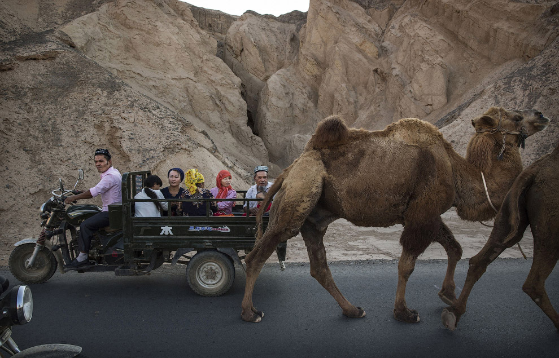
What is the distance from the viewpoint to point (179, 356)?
320 cm

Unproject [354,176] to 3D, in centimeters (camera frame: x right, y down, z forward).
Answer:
(80, -2, 386)

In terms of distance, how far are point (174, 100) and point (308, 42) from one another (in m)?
9.99

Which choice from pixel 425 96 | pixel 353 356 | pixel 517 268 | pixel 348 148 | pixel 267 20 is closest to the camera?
pixel 353 356

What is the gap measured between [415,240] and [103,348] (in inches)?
124

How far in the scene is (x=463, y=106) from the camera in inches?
585

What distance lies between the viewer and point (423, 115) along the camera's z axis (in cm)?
1719

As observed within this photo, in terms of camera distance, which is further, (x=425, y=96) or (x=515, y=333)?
(x=425, y=96)

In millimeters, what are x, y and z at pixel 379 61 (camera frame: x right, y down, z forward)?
(5497, -6510, 19922)

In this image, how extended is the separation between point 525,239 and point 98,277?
7.84 m

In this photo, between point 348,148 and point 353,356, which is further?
point 348,148

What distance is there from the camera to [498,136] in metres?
4.01

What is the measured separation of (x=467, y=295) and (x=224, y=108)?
15.8 m

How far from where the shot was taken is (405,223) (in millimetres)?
3844

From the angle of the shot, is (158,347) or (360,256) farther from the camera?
(360,256)

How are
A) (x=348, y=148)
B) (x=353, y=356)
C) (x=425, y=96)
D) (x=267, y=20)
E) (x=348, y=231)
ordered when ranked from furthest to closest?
(x=267, y=20) > (x=425, y=96) > (x=348, y=231) > (x=348, y=148) > (x=353, y=356)

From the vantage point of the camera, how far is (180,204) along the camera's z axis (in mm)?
5027

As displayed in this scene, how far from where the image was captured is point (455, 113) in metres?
14.9

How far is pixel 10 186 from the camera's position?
876cm

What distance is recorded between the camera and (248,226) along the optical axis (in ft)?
14.9

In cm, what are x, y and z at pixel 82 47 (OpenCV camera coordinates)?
(-714, -477, 1310)

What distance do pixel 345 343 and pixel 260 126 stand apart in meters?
17.8

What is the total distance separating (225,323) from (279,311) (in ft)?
2.07
